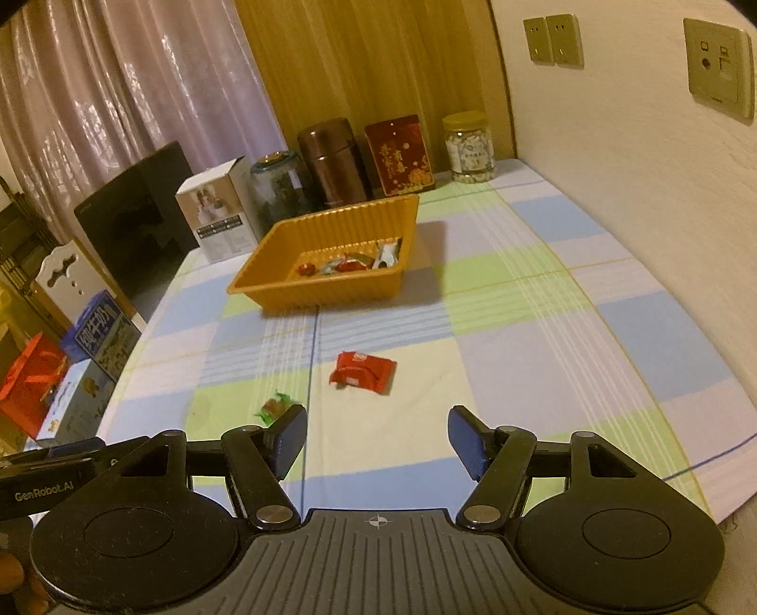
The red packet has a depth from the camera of fifteen inches.
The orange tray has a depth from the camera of twenty-three inches.
